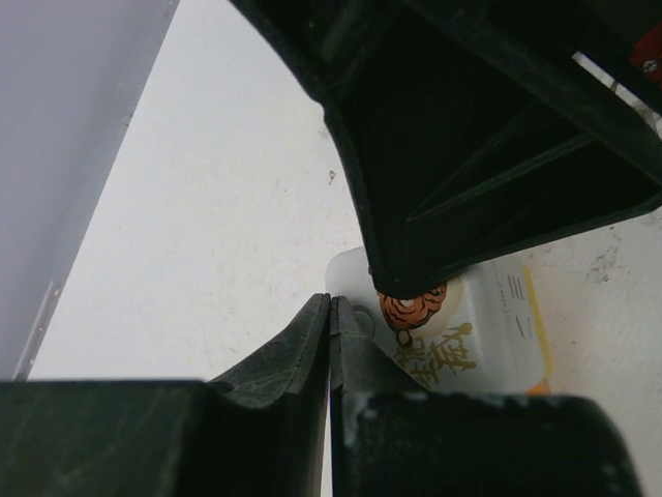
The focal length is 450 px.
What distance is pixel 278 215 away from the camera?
1.119 ft

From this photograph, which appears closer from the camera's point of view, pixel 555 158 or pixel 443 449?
pixel 443 449

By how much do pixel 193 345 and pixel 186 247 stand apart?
83 mm

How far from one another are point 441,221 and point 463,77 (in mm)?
36

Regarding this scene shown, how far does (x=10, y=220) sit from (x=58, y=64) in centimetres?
18.2

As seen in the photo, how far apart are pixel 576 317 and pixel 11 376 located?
1.959 ft

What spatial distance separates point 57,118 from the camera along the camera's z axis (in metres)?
0.507

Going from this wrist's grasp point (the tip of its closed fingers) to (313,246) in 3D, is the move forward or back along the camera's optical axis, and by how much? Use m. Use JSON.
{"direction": "forward", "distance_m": 0.172}

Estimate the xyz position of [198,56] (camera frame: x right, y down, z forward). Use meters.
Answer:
(-0.120, -0.174, 0.411)

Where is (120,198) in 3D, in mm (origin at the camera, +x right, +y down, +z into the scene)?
(-206, -49, 446)

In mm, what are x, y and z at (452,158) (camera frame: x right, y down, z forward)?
(23, -17, 82)

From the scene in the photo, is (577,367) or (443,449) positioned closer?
(443,449)

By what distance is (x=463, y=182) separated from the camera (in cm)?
8.7

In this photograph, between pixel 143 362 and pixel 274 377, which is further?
pixel 143 362

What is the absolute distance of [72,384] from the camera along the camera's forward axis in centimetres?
3.5

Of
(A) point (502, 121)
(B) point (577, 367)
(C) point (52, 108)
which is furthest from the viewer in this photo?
(C) point (52, 108)

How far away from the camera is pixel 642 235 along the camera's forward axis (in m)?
0.219

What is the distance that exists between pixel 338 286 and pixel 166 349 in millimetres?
294

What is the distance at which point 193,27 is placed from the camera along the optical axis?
16.53 inches

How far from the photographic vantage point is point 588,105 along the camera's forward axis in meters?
0.064

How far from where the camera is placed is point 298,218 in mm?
332

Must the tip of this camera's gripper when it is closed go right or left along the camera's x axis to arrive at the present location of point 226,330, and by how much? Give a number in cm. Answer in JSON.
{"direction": "left", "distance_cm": 8.3}

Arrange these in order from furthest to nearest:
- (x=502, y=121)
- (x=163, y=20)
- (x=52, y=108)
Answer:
1. (x=52, y=108)
2. (x=163, y=20)
3. (x=502, y=121)

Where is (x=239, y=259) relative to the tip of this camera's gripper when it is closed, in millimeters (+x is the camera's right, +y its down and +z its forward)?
(-73, -10, 207)

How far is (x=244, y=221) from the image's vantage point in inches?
14.09

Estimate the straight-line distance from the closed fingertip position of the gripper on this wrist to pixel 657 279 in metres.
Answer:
0.174

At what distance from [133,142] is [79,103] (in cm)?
13.1
